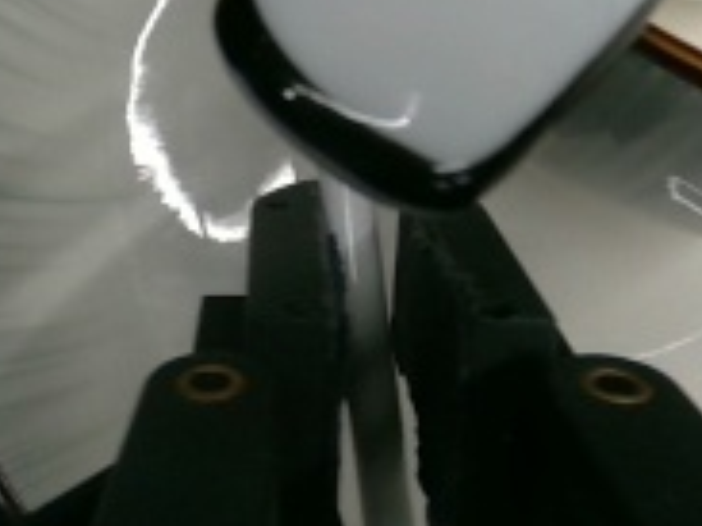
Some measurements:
Input: Using depth, how far is the white spoon at x=473, y=9 from the spot at x=40, y=309?
A. 0.083 metres
B. 0.153 metres
Output: A.
Input: What's the depth to the white spoon at x=473, y=9?
A. 0.044 metres
B. 0.027 metres
Output: A.
Input: Is it more than 0.09 metres from the camera to the spot at x=535, y=259?
A. No
B. Yes
Output: B.
Input: Distance of the spot at x=24, y=232 from the lens?
A. 0.111 metres
B. 0.179 metres
Output: A.
Input: the spot at x=293, y=278 vs the spot at x=40, y=163, which is further away
A. the spot at x=40, y=163
B. the spot at x=293, y=278
Output: A.
Input: what's the real distance the spot at x=235, y=136 to the spot at x=178, y=13
A. 0.023 metres
B. 0.011 metres
Output: A.
Input: How far is the spot at x=293, y=278 away from the spot at x=24, y=232?
A. 0.019 metres
B. 0.030 metres
C. 0.012 metres
D. 0.048 metres
Output: D.
